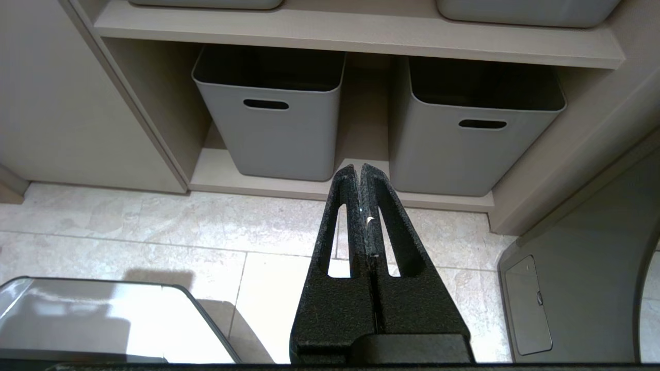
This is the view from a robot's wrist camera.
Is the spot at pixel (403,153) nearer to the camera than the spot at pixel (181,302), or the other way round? spot at pixel (181,302)
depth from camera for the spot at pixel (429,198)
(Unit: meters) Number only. 0.802
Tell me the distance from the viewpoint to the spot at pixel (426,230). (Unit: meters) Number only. 0.810
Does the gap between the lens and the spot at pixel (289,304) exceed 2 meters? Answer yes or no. No.
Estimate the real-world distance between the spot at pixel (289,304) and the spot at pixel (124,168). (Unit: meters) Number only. 0.468
